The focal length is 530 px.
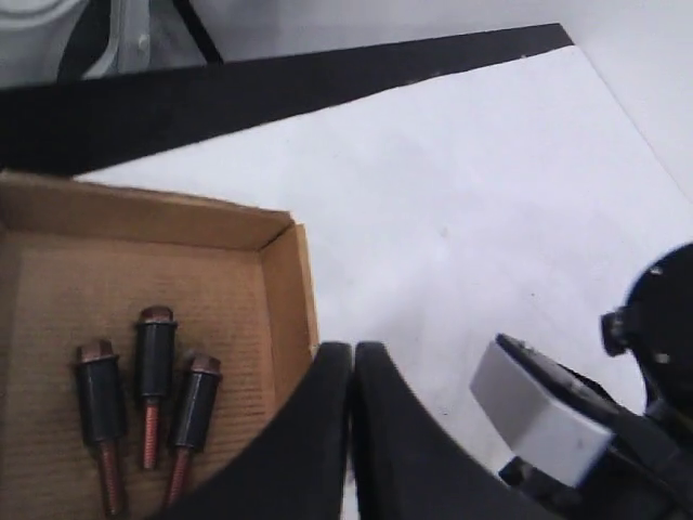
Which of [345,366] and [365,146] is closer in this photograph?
[345,366]

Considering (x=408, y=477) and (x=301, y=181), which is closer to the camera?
(x=408, y=477)

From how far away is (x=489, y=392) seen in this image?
20.4 centimetres

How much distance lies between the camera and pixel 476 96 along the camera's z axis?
0.585m

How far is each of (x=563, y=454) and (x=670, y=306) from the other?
0.076m

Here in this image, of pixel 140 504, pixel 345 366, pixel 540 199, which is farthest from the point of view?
pixel 540 199

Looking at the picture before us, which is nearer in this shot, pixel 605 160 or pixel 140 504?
pixel 140 504

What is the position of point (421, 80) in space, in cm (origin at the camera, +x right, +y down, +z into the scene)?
(7.7, -16.2, 55.5)

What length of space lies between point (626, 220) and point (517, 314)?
0.241 metres

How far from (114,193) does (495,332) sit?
0.980 feet

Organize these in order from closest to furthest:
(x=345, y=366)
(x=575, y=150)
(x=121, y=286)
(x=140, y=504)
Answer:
(x=345, y=366) < (x=140, y=504) < (x=121, y=286) < (x=575, y=150)

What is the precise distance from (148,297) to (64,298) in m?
0.043

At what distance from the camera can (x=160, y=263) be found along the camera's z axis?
12.87 inches

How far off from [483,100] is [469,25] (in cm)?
23.9

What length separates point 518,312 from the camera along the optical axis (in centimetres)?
45.2

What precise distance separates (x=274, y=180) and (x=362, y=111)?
0.131 meters

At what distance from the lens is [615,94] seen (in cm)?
72.0

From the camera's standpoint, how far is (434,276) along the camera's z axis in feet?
1.409

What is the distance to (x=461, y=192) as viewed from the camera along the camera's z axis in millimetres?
496

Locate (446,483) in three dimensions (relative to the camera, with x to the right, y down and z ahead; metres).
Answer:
(0.012, 0.030, 0.066)

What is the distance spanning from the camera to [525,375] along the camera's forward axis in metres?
0.193

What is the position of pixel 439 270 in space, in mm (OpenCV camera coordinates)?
(75, 27, 435)

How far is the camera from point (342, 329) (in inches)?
14.45
